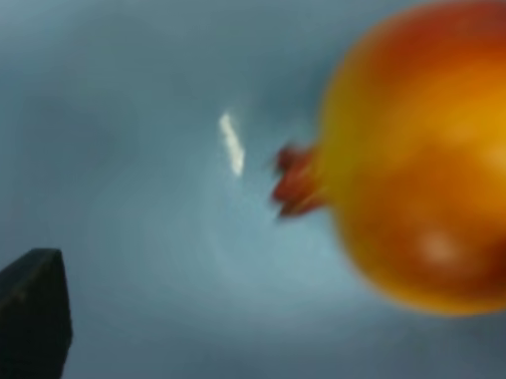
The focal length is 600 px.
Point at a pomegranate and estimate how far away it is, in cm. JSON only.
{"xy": [461, 158], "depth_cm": 13.0}
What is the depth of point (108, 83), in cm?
17.5
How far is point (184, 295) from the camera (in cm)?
19.0
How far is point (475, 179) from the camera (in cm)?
12.9
